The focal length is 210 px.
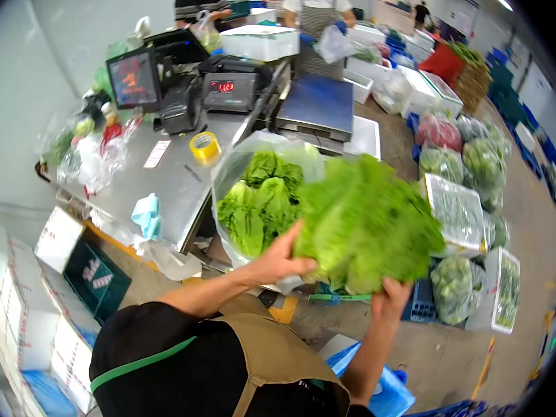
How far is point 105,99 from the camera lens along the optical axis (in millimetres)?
1082

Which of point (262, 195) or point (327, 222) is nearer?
point (327, 222)

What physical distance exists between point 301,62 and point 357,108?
91.5 centimetres

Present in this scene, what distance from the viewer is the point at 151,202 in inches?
26.45

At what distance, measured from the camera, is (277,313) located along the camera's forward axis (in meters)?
1.237

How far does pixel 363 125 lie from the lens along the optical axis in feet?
5.136

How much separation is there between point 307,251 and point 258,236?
1.071 feet

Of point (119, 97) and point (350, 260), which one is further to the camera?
point (119, 97)

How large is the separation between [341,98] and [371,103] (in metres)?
1.116

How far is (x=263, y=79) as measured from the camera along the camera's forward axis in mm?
925

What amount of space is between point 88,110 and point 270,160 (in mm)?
1424

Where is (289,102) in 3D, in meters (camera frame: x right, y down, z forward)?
(0.083, -0.677, 1.258)

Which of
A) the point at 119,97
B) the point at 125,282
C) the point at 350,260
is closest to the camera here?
the point at 350,260

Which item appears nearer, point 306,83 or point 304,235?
point 304,235

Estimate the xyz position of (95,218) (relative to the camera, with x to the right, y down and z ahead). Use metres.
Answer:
(-0.964, 0.050, 0.827)

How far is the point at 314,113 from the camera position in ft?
3.918

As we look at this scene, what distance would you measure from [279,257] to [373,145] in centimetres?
149.9

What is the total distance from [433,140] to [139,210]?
2061 millimetres

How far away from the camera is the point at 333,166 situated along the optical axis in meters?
0.281

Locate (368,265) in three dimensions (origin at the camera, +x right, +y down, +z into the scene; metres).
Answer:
(0.131, 0.081, 0.281)

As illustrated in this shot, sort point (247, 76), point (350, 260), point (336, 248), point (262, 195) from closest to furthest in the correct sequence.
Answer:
1. point (336, 248)
2. point (350, 260)
3. point (262, 195)
4. point (247, 76)

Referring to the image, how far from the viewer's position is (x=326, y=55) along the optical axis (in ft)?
3.499

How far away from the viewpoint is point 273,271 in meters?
0.292
